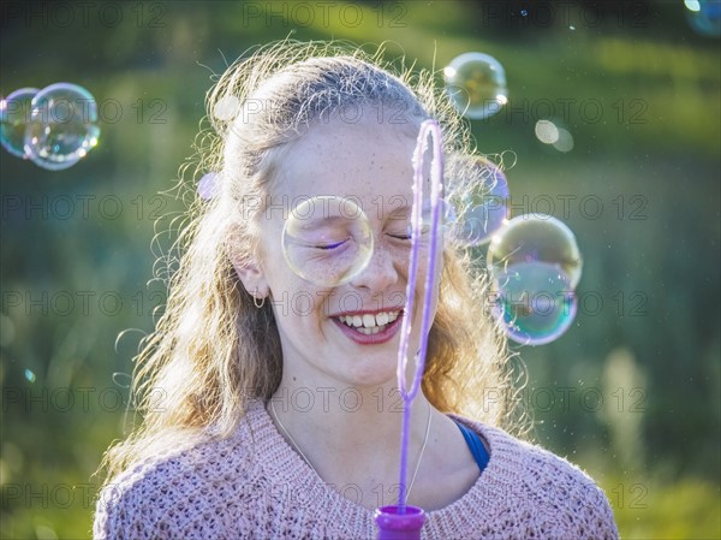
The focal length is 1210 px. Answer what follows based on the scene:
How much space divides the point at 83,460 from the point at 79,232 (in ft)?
4.35

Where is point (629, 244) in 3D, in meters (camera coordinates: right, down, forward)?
(0.98, -0.09, 4.42)

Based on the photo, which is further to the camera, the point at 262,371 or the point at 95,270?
the point at 95,270

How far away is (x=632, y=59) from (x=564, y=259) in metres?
3.66

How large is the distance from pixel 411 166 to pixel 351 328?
248 mm

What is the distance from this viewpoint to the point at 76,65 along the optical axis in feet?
18.7

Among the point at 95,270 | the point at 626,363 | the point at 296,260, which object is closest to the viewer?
the point at 296,260

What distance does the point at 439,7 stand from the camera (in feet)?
21.6

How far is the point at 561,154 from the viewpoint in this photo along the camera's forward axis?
17.3 feet

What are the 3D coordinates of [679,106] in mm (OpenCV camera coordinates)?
(1597, -818, 6078)

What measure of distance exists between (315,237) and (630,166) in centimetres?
366

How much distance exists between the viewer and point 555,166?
16.9 ft

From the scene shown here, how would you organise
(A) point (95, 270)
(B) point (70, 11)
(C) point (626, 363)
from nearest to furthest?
(C) point (626, 363), (A) point (95, 270), (B) point (70, 11)

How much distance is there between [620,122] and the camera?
18.3ft

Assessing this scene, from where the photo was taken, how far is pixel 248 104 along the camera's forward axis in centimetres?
198

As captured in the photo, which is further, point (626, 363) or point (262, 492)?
point (626, 363)

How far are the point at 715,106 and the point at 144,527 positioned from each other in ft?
16.9

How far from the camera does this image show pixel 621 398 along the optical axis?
326 centimetres

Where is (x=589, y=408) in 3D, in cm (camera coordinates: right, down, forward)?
(65, 39, 344)

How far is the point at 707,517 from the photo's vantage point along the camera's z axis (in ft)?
10.6

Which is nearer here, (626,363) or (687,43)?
(626,363)

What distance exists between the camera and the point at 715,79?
628 cm

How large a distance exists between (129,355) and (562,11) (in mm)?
3286
